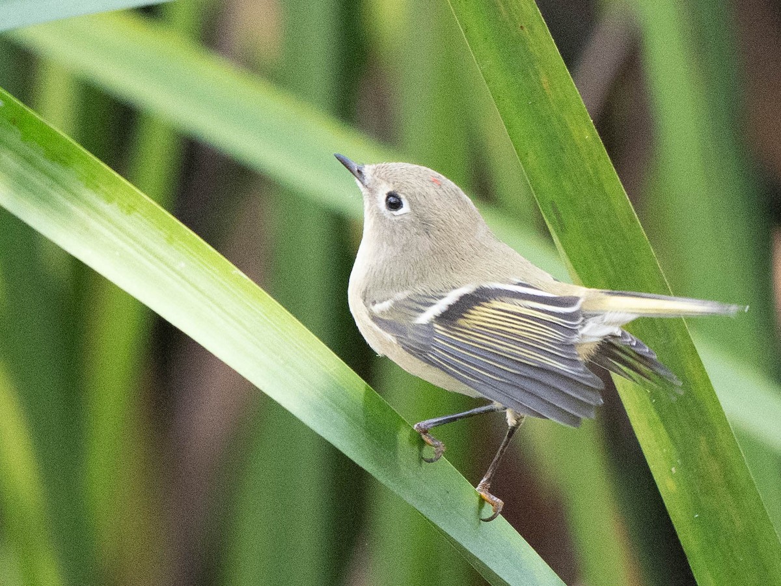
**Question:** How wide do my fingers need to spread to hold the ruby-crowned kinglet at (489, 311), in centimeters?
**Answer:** About 4.2 cm

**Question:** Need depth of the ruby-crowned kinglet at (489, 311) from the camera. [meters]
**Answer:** About 0.246 m

